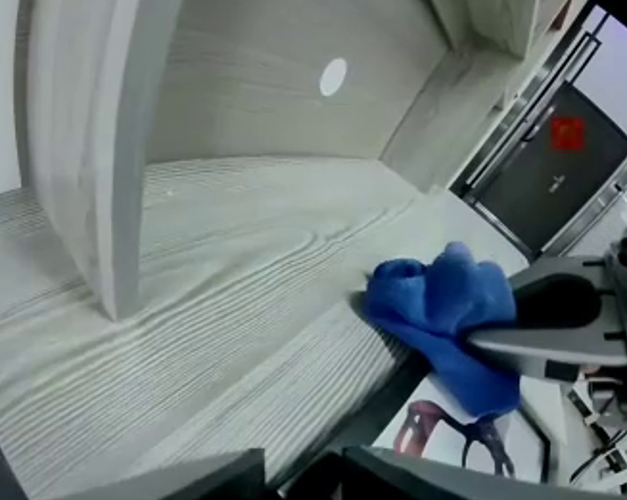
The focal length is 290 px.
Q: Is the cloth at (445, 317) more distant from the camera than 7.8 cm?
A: Yep.
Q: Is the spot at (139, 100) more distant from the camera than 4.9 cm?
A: Yep.
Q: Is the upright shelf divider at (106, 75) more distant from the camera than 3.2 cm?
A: Yep.
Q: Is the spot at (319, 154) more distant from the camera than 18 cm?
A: Yep.
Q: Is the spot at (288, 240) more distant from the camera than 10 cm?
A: Yep.
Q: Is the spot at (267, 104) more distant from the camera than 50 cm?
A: Nope.
